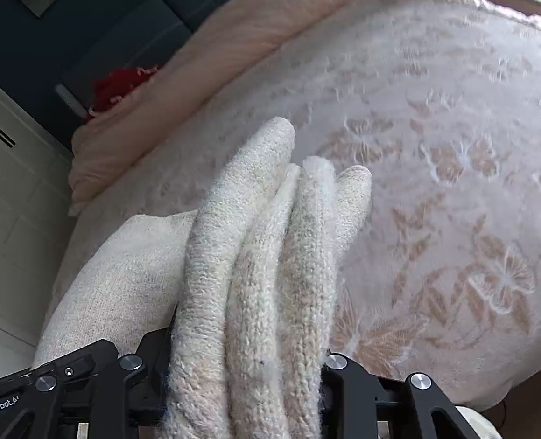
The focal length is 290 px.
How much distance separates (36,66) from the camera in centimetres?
128.1

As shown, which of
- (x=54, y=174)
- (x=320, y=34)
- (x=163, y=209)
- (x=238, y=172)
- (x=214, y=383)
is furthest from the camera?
(x=54, y=174)

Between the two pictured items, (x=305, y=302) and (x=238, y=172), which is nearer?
(x=305, y=302)

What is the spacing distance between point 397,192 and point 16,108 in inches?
96.47

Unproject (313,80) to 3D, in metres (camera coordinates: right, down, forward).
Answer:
(0.125, -0.377, 0.705)

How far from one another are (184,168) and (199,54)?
0.63 m

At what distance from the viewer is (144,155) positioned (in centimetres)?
105.3

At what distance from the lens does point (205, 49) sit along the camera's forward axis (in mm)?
1043

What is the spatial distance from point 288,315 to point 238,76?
1148mm

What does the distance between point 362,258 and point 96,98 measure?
1586 millimetres

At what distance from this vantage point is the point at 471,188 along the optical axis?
310mm

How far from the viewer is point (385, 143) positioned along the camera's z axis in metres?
0.44

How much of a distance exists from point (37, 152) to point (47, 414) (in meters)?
2.34

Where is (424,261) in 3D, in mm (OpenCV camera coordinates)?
(178, 45, 293)

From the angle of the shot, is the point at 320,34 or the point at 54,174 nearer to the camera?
the point at 320,34

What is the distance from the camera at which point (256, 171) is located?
11.2 cm

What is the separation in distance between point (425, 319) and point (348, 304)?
0.10m

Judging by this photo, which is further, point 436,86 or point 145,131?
point 145,131

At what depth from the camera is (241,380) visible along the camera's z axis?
0.07m

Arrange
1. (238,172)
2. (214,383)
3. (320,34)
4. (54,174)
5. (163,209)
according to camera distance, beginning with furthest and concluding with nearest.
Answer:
(54,174) → (320,34) → (163,209) → (238,172) → (214,383)

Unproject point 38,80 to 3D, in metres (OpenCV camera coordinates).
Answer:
(-1.604, -1.046, 1.352)

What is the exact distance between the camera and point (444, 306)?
9.80 inches

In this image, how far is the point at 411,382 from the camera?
6.7 centimetres
